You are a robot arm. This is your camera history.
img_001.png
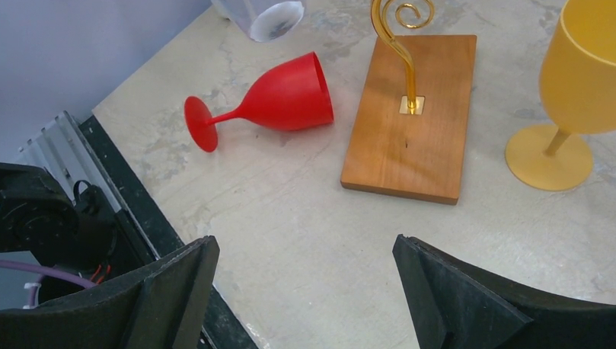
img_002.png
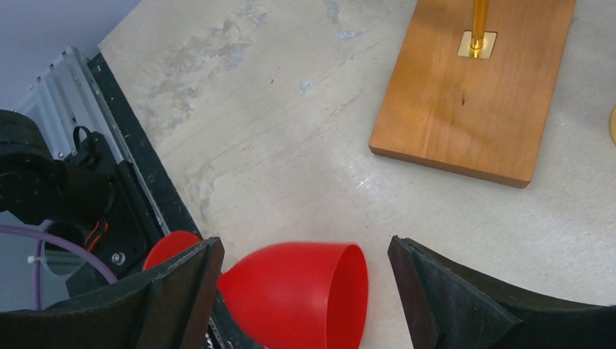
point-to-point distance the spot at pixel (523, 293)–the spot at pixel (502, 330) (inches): 0.8
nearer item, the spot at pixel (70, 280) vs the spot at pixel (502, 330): spot at pixel (502, 330)
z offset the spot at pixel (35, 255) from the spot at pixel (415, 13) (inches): 4.0
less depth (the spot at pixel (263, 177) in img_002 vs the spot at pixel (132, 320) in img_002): spot at pixel (132, 320) in img_002
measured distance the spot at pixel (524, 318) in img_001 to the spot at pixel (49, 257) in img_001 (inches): 16.7
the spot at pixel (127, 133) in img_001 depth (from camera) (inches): 20.4
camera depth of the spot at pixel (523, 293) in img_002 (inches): 3.0
